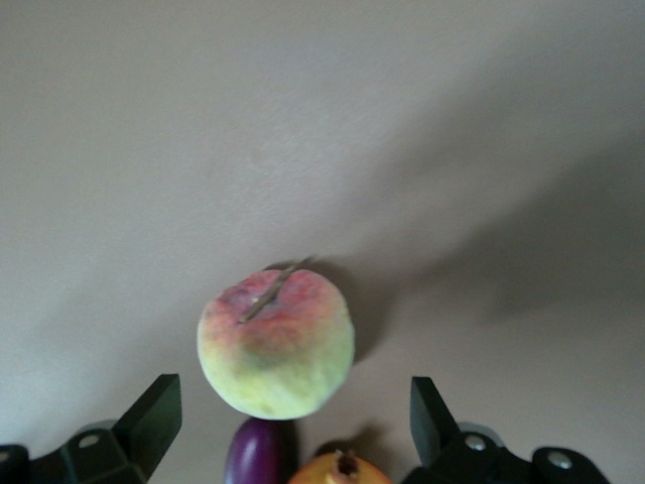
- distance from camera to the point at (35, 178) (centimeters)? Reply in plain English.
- The point at (35, 178) appears at a camera distance of 26.3 cm.
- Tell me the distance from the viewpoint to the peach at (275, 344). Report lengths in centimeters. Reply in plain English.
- The distance from the camera to the peach at (275, 344) is 17.7 cm.
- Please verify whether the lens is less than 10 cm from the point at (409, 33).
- No
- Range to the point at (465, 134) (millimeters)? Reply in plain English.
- Along the camera's viewing axis, the point at (465, 134) is 194 mm out.
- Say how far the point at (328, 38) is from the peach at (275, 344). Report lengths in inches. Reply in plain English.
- The point at (328, 38) and the peach at (275, 344) sit about 6.1 in from each other.
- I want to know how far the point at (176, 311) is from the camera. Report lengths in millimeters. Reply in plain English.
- The camera is separated from the point at (176, 311) by 261 mm.
